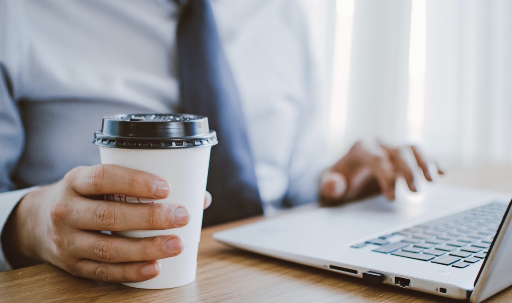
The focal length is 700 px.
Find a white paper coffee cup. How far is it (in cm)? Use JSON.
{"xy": [171, 163], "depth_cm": 50.3}
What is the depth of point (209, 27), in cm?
78.1
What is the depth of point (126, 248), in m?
0.518
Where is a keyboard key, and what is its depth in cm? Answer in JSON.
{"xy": [414, 255], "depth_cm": 55.6}
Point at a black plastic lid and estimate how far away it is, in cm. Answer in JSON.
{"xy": [155, 131], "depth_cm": 49.1}
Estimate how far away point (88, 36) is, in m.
0.808
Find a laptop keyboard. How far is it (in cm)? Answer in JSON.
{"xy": [445, 238], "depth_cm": 60.7}
